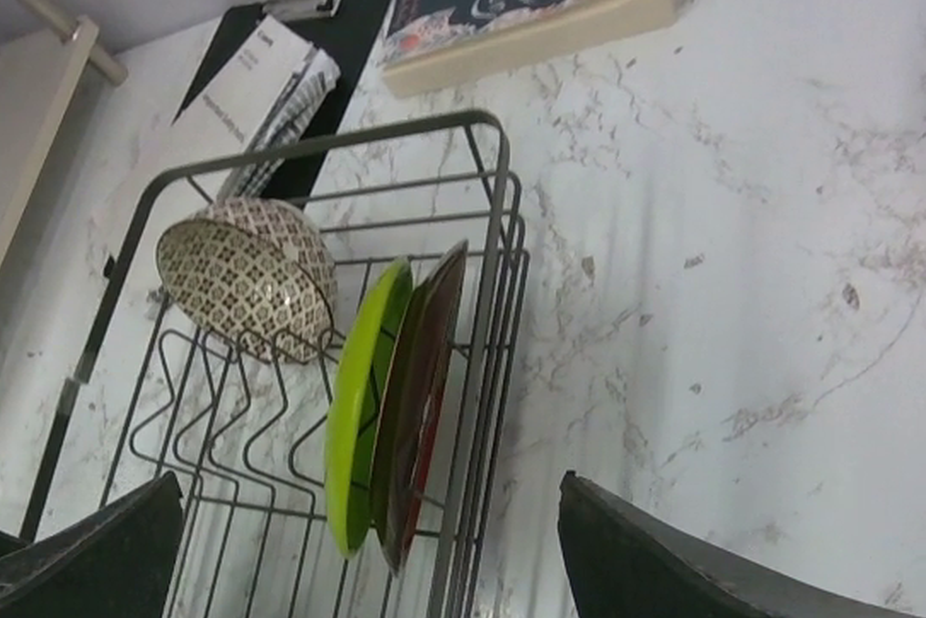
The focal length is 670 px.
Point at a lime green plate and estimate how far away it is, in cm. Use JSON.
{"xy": [370, 343], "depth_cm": 26.7}
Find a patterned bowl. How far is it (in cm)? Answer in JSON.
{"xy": [227, 275], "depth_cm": 44.5}
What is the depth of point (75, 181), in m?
0.710
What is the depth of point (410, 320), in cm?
27.0
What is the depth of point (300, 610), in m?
0.405
